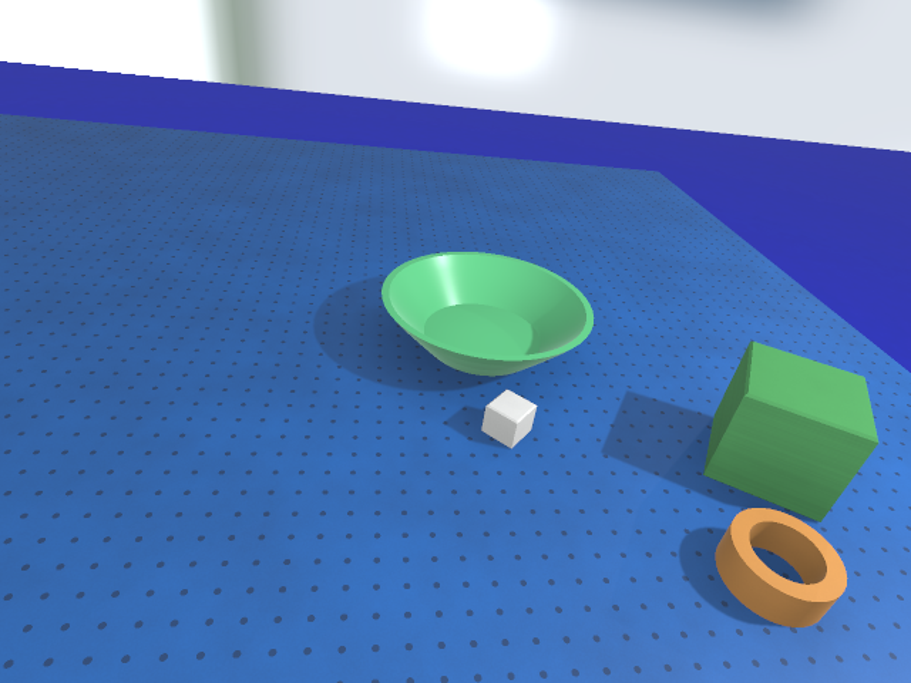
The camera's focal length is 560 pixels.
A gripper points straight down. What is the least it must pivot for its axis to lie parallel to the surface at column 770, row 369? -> Roughly 90°.
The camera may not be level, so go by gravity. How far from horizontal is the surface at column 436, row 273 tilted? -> Roughly 49°.
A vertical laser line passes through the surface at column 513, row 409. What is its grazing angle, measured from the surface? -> Roughly 89°.
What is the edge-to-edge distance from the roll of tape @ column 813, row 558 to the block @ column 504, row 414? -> Roughly 108 millimeters.
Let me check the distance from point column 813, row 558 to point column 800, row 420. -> Roughly 62 millimeters.
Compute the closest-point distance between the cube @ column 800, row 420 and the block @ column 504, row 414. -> Roughly 96 millimeters.
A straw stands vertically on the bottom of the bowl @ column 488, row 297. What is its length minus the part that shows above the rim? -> Roughly 29 millimeters.
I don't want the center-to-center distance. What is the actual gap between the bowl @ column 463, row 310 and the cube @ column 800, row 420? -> Roughly 86 millimeters.
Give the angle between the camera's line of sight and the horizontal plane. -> Roughly 34°.
